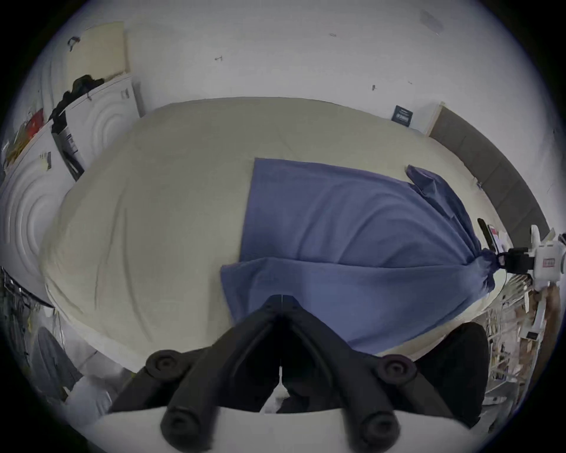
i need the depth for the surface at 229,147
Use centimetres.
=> 36.5
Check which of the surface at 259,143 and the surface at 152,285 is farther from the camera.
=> surface at 259,143
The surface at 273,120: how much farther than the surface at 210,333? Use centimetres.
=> 32.9
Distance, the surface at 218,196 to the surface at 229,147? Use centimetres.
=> 16.8
